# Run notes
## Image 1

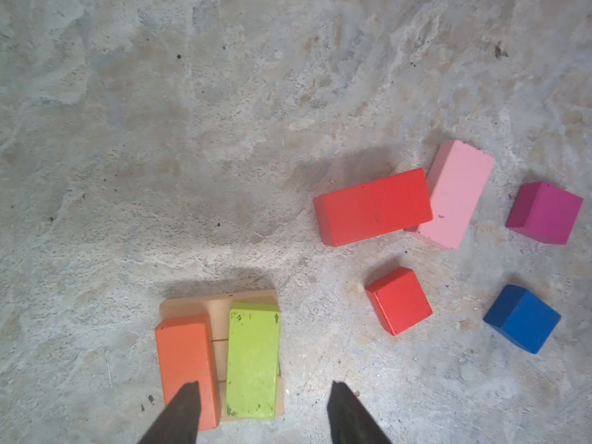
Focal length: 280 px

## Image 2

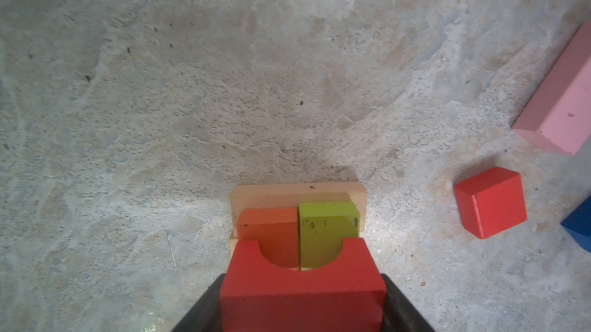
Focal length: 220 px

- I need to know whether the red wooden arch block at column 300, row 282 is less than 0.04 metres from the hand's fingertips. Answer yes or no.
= yes
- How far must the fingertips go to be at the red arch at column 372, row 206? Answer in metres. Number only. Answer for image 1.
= 0.11
